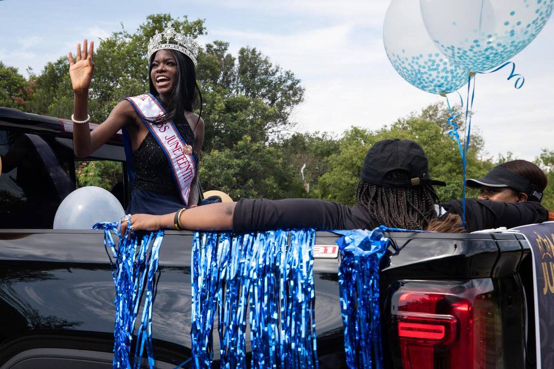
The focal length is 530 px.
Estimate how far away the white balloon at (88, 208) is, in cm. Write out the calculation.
Endpoints: (55, 214), (124, 214)
True size ≈ 32.5 cm
Apparent size = 124 - 55 = 69 px
Depth = focal length × true size / apparent size = 530 × 32.5 / 69 = 249.6 cm
